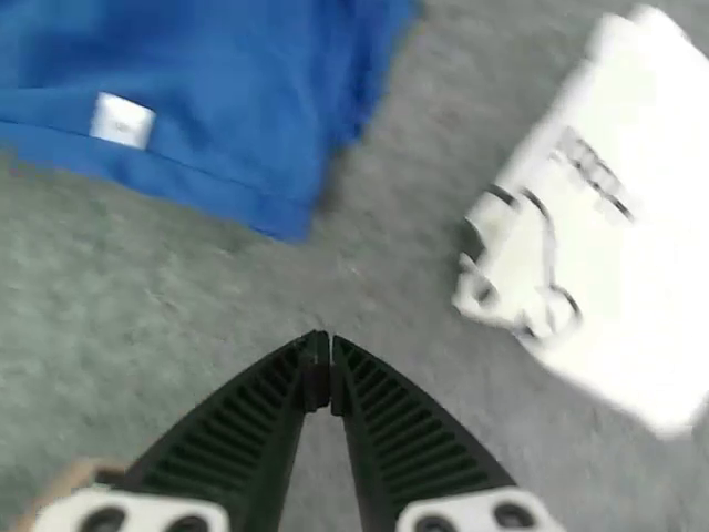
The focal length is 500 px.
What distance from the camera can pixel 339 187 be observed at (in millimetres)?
239

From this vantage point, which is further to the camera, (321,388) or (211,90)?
(211,90)

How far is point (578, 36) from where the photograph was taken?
0.836 feet

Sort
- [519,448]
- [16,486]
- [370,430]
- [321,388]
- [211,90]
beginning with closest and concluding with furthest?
[370,430]
[321,388]
[211,90]
[16,486]
[519,448]

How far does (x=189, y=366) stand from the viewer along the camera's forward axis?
0.234 meters

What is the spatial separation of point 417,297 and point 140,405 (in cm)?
14.1

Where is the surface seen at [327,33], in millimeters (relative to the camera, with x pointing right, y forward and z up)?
(-16, 218, 102)

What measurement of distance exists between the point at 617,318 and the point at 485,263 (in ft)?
0.234

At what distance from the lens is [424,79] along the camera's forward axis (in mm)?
241

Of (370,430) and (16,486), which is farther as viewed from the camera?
(16,486)

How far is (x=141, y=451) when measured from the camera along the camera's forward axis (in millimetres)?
235

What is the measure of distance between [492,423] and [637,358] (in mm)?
79

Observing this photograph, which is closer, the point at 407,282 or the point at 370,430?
the point at 370,430

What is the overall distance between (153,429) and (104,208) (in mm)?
103

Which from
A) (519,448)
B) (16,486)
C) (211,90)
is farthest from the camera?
(519,448)

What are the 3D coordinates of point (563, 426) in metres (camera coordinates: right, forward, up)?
(0.110, 0.277, -0.088)

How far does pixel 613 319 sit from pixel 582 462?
0.094m

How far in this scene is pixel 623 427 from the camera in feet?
0.934

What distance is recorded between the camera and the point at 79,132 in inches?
7.00

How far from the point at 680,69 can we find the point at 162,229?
263mm

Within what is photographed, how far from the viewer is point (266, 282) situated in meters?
0.237

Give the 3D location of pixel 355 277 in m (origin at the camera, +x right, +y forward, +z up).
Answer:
(-0.005, 0.245, -0.005)

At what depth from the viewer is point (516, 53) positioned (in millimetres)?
249
